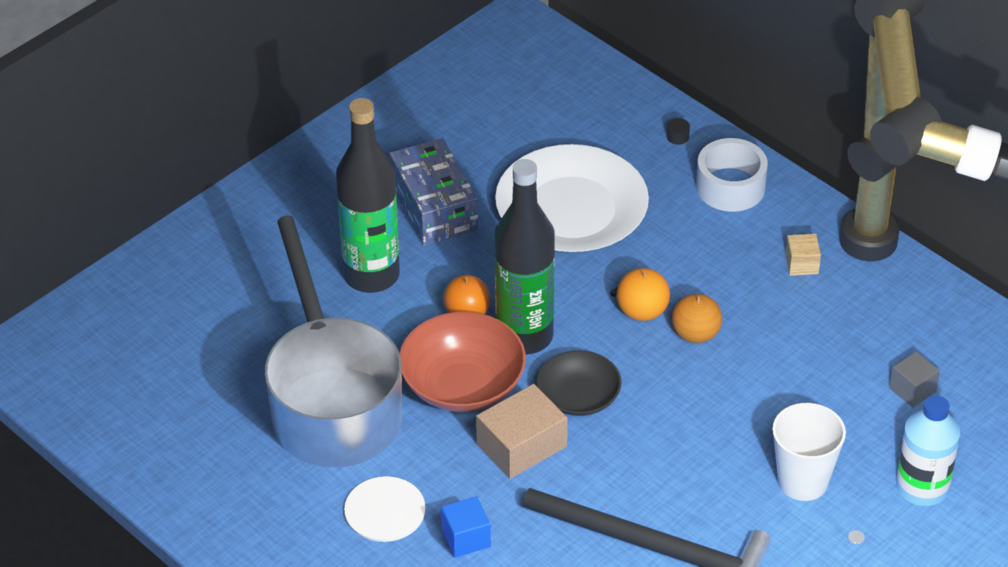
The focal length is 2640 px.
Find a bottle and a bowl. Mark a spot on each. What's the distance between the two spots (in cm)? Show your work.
Bottle: pixel (525, 263), depth ≈ 329.8 cm
Bowl: pixel (462, 360), depth ≈ 340.8 cm
Gap across the image ≈ 14.9 cm
Depth gap = 340.8 − 329.8 = 11.0 cm
Total distance = √(gap across the image² + depth gap²) = √(14.9² + 11.0²) = 18.5 cm
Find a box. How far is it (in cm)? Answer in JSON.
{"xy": [434, 191], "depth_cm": 354.2}
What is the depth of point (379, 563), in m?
3.188
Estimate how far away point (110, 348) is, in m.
3.432
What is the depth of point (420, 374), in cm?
338.0
